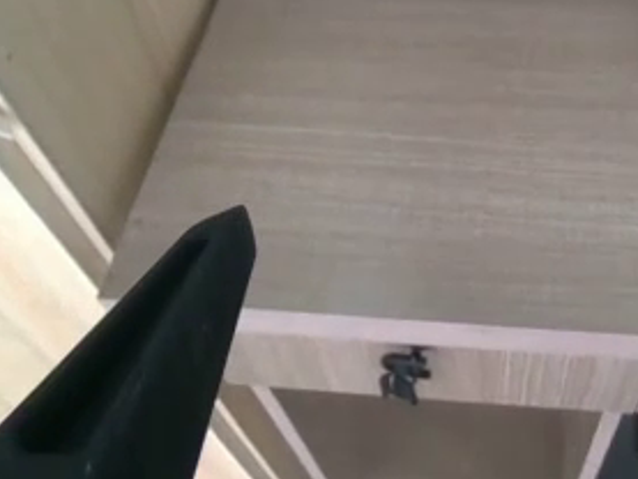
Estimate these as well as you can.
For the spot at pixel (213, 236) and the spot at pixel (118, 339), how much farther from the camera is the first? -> 2.1 cm
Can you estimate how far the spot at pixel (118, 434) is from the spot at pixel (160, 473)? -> 1.2 cm
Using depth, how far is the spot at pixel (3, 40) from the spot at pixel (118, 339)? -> 33.0 cm
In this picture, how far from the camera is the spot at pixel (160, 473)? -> 9.9 cm
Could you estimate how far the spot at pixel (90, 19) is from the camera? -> 45.4 cm
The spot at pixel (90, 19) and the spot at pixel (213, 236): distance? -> 36.7 cm
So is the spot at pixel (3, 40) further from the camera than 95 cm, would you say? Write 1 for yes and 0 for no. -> 0
